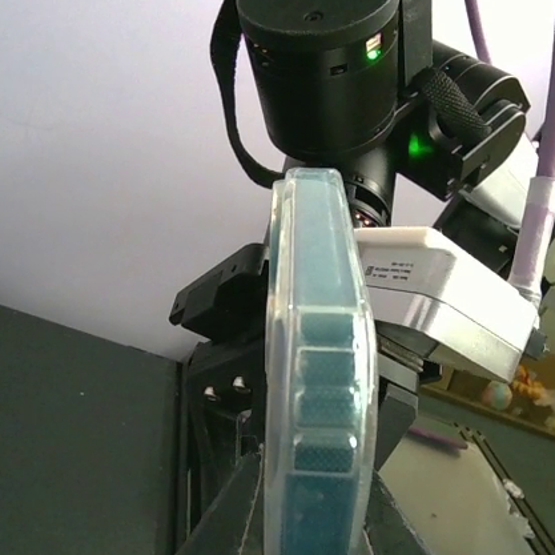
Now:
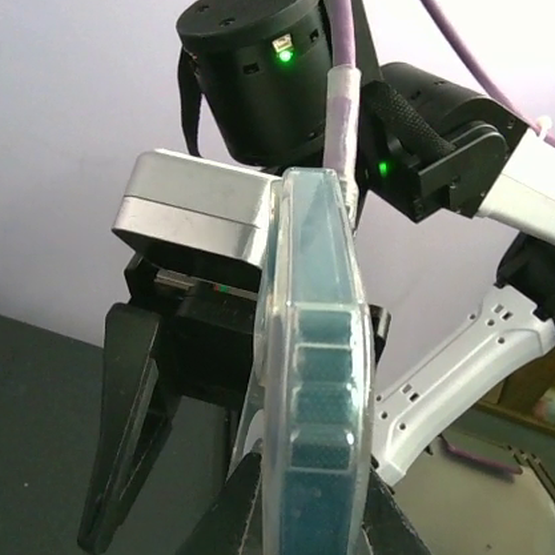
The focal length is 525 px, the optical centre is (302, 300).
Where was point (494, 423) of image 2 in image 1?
[444, 407]
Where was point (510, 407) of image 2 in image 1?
[459, 393]
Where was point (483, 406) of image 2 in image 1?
[435, 392]
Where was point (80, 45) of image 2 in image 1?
[26, 1]
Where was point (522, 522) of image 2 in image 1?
[466, 493]
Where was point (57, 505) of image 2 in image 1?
out of view
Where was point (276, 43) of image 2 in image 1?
moved
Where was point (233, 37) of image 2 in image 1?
moved
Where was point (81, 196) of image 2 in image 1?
[27, 161]
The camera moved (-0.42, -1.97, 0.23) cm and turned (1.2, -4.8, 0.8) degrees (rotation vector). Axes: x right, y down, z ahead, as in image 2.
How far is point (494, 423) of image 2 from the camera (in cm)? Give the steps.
In image 1: (444, 407)
Lens distortion: small
Corrected for the turn = (444, 407) rotated by (-1.2, 4.8, -0.8) degrees = (495, 419)
Disparity in y = 419 - 423 = -4 px, too small to triangulate
Estimated depth ≈ 317.1 cm
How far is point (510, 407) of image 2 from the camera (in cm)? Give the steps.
In image 1: (459, 393)
Lens distortion: small
Corrected for the turn = (459, 393) rotated by (-1.2, 4.8, -0.8) degrees = (510, 405)
Disparity in y = 405 - 407 = -2 px, too small to triangulate
Estimated depth ≈ 335.2 cm
